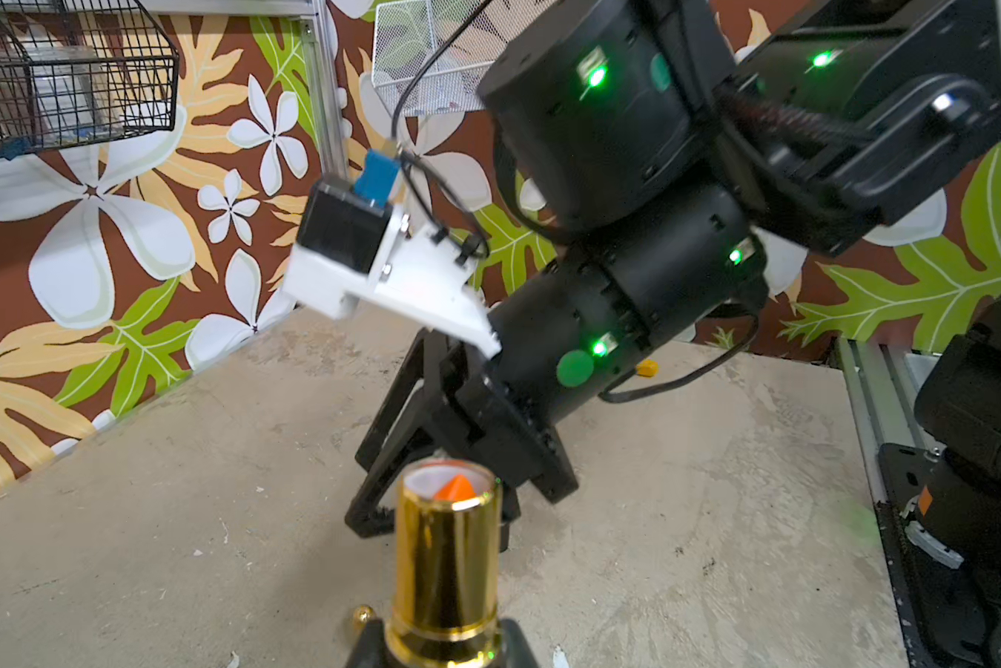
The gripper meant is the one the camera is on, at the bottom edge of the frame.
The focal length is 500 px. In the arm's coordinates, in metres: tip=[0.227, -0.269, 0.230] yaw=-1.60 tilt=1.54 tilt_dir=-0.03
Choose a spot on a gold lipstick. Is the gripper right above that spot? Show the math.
Gold lipstick: at (444, 546)
Going straight down, the gripper lands at: (446, 648)
Offset right in the image: about 0.002 m
Offset up in the image: about -0.009 m, after correcting for the viewing angle (in raw pixels, the point is above the landing spot)
Image right, in the arm's axes = (cos(yaw), sin(yaw)) = (cos(-1.60), sin(-1.60)) = (-0.029, -1.000)
Image up, in the arm's axes = (-sin(yaw), cos(yaw)) = (1.000, -0.029)
Move = offset right * image right + offset up * image up = 0.002 * (-0.029, -1.000) + (-0.009) * (1.000, -0.029) = (-0.009, -0.002) m
Goal = tip + move = (0.227, -0.269) + (-0.009, -0.002) = (0.218, -0.271) m
Distance to move = sqrt((-0.009)^2 + (-0.002)^2) = 0.009 m
Lined up (within 0.02 m)? 0.009 < 0.02, so yes
